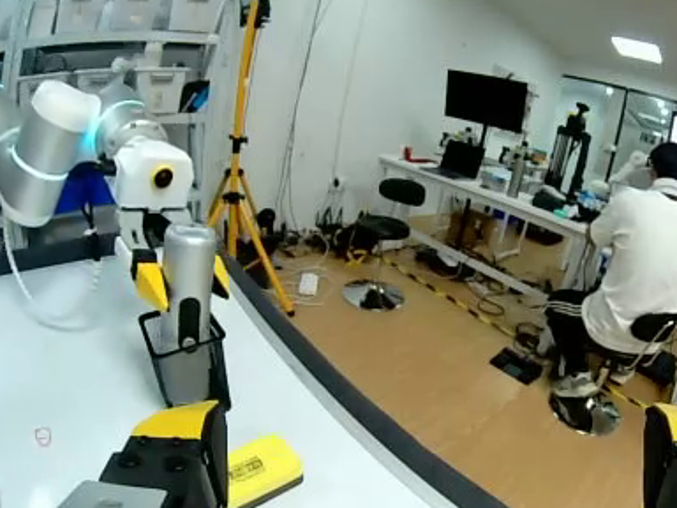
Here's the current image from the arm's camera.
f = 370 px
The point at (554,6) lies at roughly 2.85 m from the camera.
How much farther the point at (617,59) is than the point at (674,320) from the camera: 2.67 m.
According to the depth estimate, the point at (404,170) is 2.35 m from the camera.
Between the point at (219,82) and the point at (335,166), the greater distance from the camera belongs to the point at (335,166).
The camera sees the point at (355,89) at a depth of 2.93 m.
